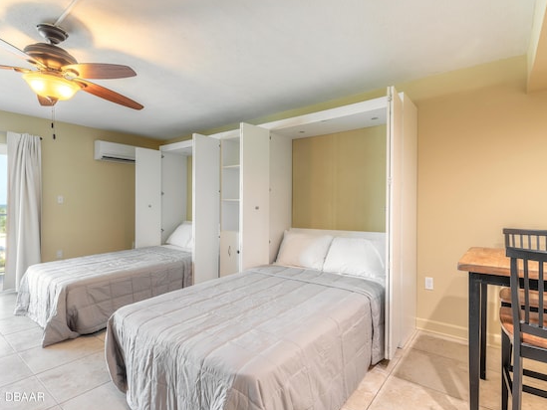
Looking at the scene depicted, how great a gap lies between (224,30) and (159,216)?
128 inches

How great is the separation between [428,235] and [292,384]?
193 cm

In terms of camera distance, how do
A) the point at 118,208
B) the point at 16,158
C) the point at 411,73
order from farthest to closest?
the point at 118,208 → the point at 16,158 → the point at 411,73

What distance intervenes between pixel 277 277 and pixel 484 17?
7.72 feet

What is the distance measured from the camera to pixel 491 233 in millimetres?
2230

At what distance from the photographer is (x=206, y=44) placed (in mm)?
2045

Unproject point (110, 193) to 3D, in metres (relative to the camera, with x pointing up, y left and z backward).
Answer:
(0.19, 2.64, -4.64)

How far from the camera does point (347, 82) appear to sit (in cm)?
263

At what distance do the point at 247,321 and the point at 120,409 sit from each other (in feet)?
3.07

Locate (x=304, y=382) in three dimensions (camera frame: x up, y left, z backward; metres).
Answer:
(-0.84, -0.15, -1.32)

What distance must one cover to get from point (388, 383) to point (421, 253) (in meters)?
1.19

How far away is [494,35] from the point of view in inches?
73.5

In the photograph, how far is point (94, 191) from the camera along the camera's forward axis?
14.7ft

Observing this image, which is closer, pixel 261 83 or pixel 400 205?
pixel 400 205

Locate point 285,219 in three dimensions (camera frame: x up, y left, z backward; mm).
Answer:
(-172, -149, -3341)

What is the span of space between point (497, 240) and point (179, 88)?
3.21m

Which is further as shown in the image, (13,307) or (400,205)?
(13,307)

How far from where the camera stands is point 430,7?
5.29 ft

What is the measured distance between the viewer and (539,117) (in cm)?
205

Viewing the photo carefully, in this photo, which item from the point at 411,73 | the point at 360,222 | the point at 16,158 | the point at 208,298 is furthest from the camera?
the point at 16,158

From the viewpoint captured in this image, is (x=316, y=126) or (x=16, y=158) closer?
(x=316, y=126)

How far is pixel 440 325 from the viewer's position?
2440 millimetres

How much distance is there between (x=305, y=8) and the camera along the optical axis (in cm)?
165
